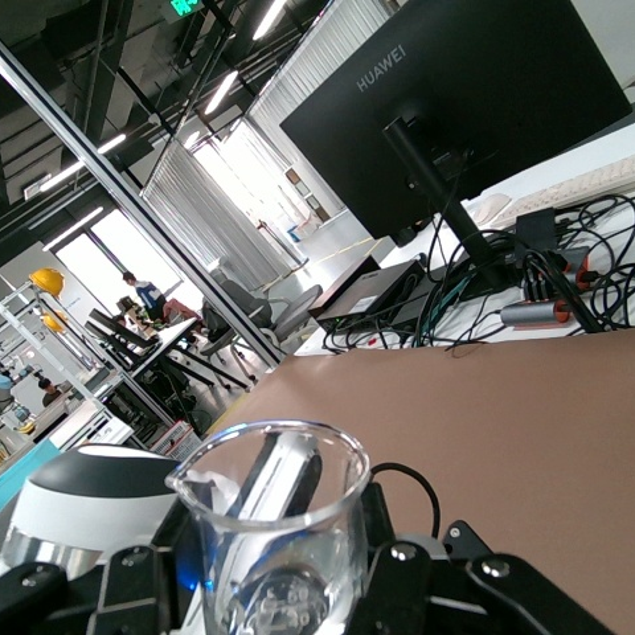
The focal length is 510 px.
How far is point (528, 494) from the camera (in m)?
0.472
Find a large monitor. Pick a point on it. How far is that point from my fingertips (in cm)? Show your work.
Where the fingertips would meet: at (283, 506), depth ≈ 16.4 cm
Large monitor: at (479, 89), depth ≈ 77.3 cm
Ahead = object depth − fingertip depth = 77.3 − 16.4 = 60.9 cm
Right of the fingertips ≈ 25.7 cm
Down from the fingertips ≈ -40.9 cm
Distance = √(ahead² + right² + down²) = √(60.9² + 25.7² + (-40.9)²) = 77.7 cm
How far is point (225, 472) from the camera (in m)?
0.161
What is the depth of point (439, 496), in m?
0.548
